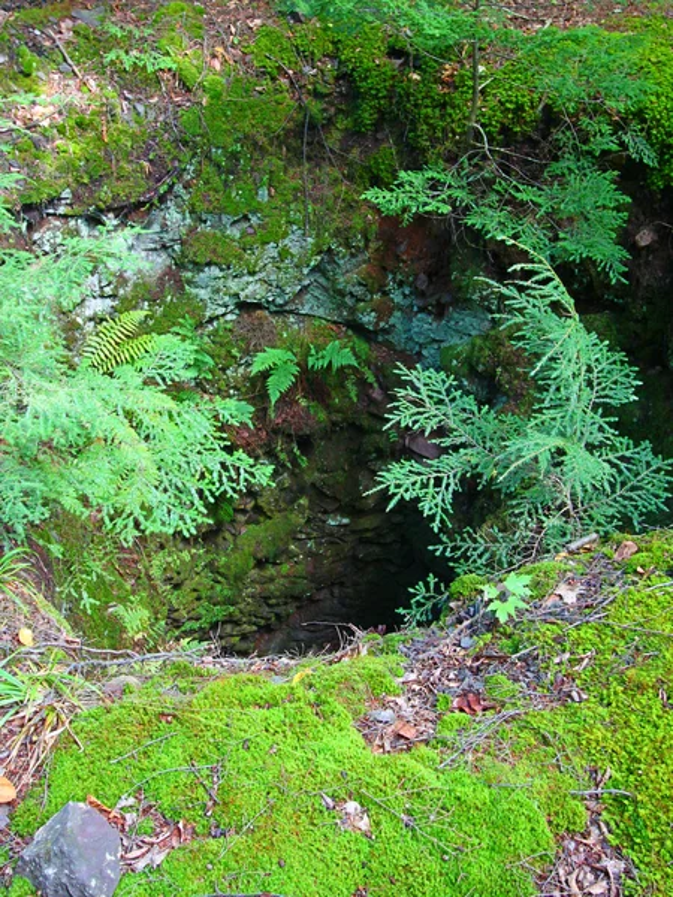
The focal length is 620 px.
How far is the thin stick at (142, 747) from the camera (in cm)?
233.6
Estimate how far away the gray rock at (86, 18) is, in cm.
566.4
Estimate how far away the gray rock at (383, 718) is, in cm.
259.0
